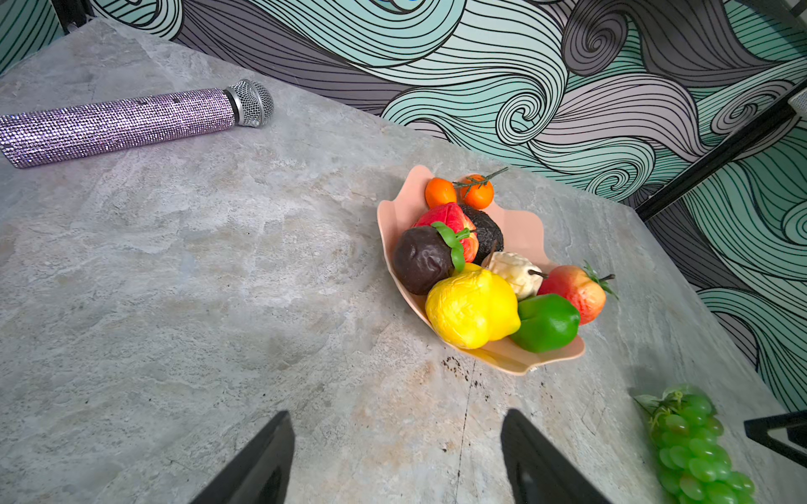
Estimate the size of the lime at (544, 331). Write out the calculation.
Real size: about 5.2 cm
Edges: (540, 352), (553, 294)
Size in pixels = sqrt((553 - 540)^2 + (352 - 294)^2) = 59 px
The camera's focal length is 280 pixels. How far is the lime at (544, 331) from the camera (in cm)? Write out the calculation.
Distance from the camera = focal length * real size / size in pixels = 280 * 5.2 / 59 = 24.7 cm
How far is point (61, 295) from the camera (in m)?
0.20
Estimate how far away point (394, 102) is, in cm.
53.5
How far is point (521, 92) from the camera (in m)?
0.54
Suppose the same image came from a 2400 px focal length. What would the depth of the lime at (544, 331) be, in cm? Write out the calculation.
Distance from the camera = focal length * real size / size in pixels = 2400 * 5.2 / 59 = 211.5 cm
